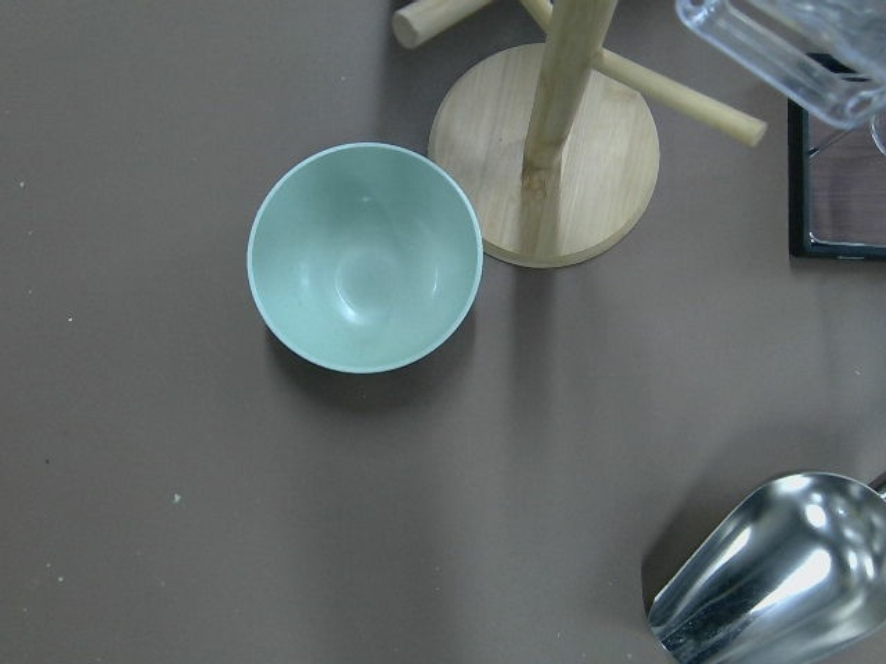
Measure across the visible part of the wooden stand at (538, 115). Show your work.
Real size ~ 14.7 cm
Opposite edges: (476, 64), (647, 206)
Apparent size = sqrt((647 - 476)**2 + (206 - 64)**2) = 222 px
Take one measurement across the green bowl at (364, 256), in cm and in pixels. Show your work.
Real size ~ 13.4 cm
Opposite edges: (247, 258), (482, 258)
Apparent size = 482 - 247 = 235 px
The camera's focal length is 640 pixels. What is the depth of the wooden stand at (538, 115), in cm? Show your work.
Depth = focal length * real size / apparent size = 640 * 14.7 / 222 = 42.4 cm
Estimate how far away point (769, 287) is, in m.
0.412
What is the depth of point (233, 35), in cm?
44.6
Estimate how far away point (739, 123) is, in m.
0.252
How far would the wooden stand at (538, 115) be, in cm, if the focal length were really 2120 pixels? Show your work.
Depth = focal length * real size / apparent size = 2120 * 14.7 / 222 = 140.4 cm
